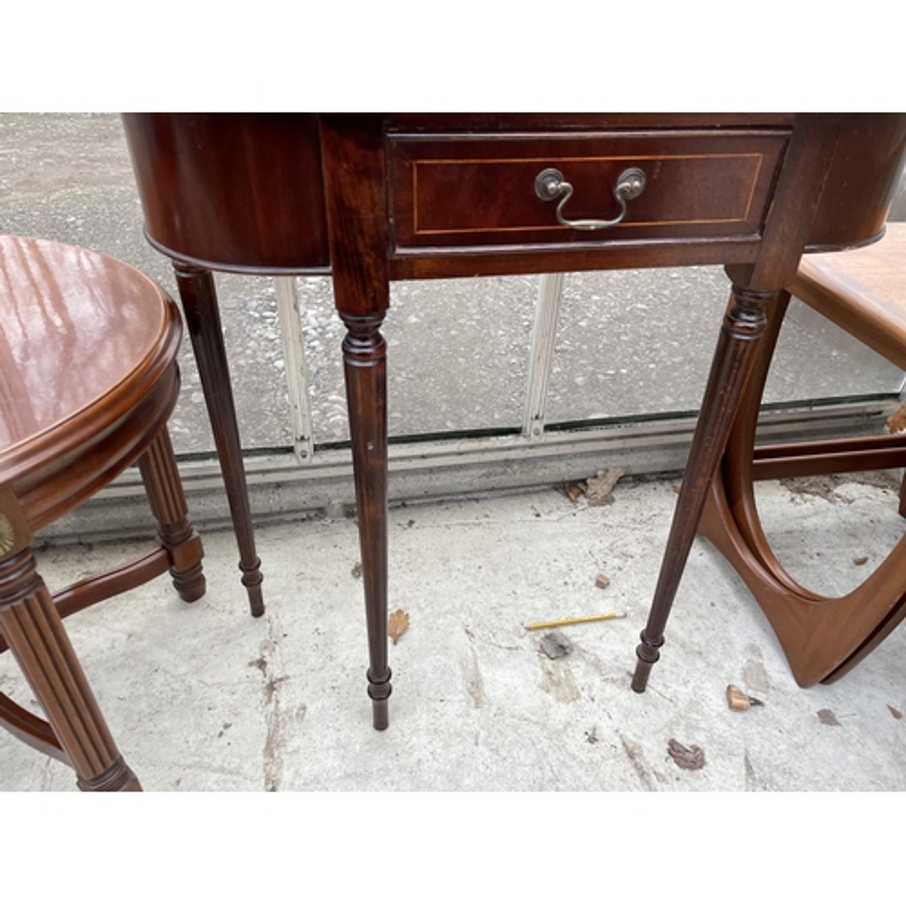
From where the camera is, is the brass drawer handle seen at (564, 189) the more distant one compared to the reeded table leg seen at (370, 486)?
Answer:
No.
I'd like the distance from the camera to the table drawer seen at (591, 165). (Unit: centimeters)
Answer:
106 cm.
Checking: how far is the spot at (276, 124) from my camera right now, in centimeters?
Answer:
100 cm.
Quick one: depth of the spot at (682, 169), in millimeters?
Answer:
1079 mm.
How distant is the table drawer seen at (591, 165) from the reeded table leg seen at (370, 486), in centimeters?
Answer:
42 cm.
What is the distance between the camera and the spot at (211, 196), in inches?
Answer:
41 in.
